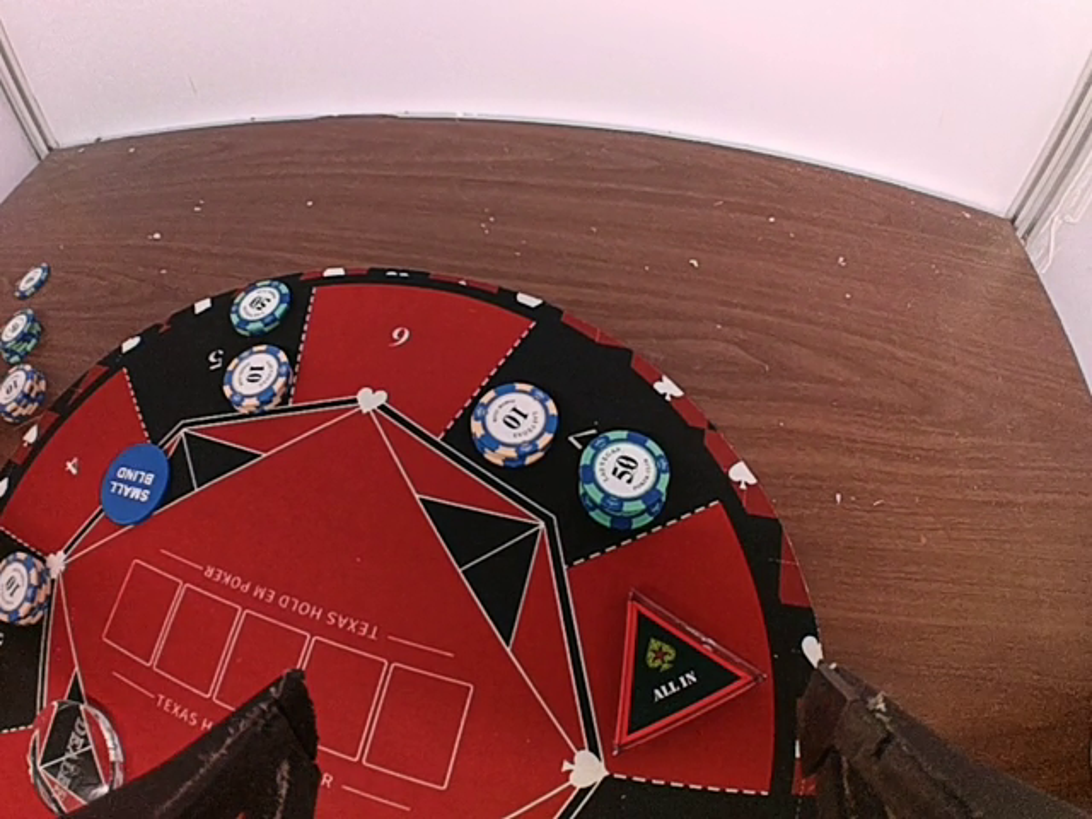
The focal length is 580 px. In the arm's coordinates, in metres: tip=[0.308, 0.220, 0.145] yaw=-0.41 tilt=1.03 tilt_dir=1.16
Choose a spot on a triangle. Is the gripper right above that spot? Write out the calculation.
Triangle: at (679, 674)
Spot straight below the gripper: (564, 741)
Offset right in the image ≈ 0.047 m
Offset up in the image ≈ 0.025 m
Image right, in the arm's axes = (cos(yaw), sin(yaw)) = (cos(-0.41), sin(-0.41)) = (0.917, -0.399)
Image up, in the arm's axes = (-sin(yaw), cos(yaw)) = (0.399, 0.917)
Move = offset right · image right + offset up · image up = 0.047 · (0.917, -0.399) + 0.025 · (0.399, 0.917) = (0.053, 0.004) m
New position = tip + move = (0.308, 0.220) + (0.053, 0.004) = (0.361, 0.224) m
Length of the move = √(0.053² + 0.004²) = 0.053 m
Lined up (within 0.02 m)? 0.053 ≥ 0.02, so no
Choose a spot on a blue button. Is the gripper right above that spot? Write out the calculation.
Blue button: at (139, 476)
Spot straight below the gripper: (564, 741)
Offset right in the image ≈ -0.226 m
Offset up in the image ≈ 0.109 m
Image right, in the arm's axes = (cos(yaw), sin(yaw)) = (cos(-0.41), sin(-0.41)) = (0.917, -0.399)
Image up, in the arm's axes = (-sin(yaw), cos(yaw)) = (0.399, 0.917)
Move = offset right · image right + offset up · image up = -0.226 · (0.917, -0.399) + 0.109 · (0.399, 0.917) = (-0.164, 0.190) m
New position = tip + move = (0.308, 0.220) + (-0.164, 0.190) = (0.144, 0.410) m
Length of the move = √((-0.164)² + 0.190²) = 0.251 m
Lined up (within 0.02 m)? 0.251 ≥ 0.02, so no
